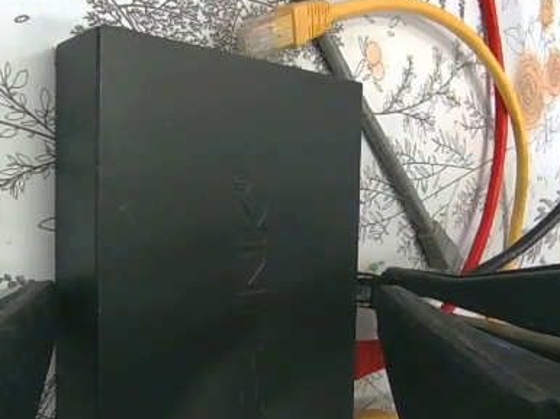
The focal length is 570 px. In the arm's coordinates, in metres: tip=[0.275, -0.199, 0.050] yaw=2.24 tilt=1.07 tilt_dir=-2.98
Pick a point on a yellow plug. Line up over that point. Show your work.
Yellow plug: pixel (295, 23)
Going straight down, the gripper lands at: (204, 295)
Offset right in the image ~ 0.043 m
Offset up in the image ~ 0.086 m
Image right, in the arm's axes = (cos(yaw), sin(yaw)) = (cos(2.24), sin(2.24)) = (-0.620, 0.784)
Image up, in the arm's axes = (-sin(yaw), cos(yaw)) = (-0.784, -0.620)
Move = offset right * image right + offset up * image up = 0.043 * (-0.620, 0.784) + 0.086 * (-0.784, -0.620) = (-0.094, -0.020) m
Goal = tip + move = (0.275, -0.199) + (-0.094, -0.020) = (0.181, -0.219) m
Length of the move = sqrt((-0.094)**2 + (-0.020)**2) = 0.096 m
Lined up before moving (within 0.02 m)? 0.096 >= 0.02, so no
